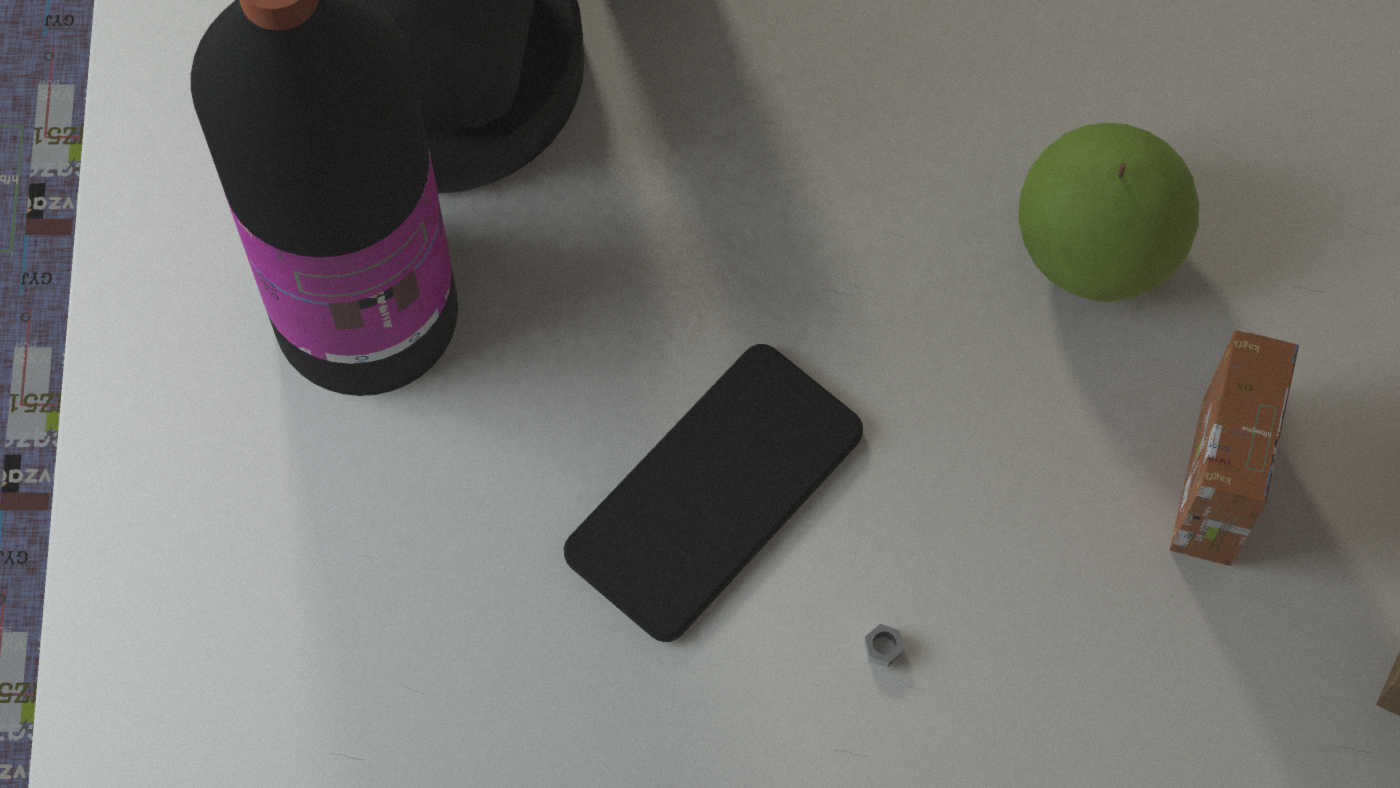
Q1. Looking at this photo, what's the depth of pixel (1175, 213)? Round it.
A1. around 4 ft

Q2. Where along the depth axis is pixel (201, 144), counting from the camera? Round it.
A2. around 4 ft

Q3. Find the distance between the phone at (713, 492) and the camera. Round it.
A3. around 4 ft

